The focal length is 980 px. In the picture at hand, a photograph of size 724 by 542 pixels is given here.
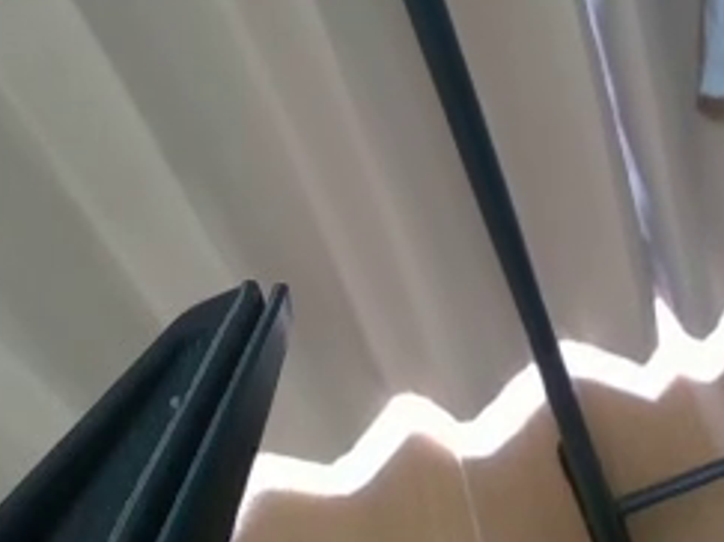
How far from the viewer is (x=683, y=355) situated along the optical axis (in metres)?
0.977

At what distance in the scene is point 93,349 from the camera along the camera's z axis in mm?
908

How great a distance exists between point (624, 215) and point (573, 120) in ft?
0.353

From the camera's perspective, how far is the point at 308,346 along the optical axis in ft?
3.113

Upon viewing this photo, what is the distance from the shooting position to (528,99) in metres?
0.784

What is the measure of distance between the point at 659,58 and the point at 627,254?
18.9cm

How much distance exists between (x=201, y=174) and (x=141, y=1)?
0.137 metres

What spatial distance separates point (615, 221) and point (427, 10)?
44.3 cm

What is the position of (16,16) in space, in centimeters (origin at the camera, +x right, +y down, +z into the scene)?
(-22.0, -16.6, 71.3)

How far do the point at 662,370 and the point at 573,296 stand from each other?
0.512ft

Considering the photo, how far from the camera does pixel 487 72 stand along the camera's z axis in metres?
0.777

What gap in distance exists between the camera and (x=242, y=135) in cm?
78.0

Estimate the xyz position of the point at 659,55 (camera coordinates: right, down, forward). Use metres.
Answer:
(0.240, -0.175, 0.761)

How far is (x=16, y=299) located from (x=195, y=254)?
0.499 ft

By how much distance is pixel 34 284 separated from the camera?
0.859 metres

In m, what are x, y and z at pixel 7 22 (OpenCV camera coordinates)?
(-0.227, -0.163, 0.717)

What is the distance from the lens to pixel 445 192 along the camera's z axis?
0.814m

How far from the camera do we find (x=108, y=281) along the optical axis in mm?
874
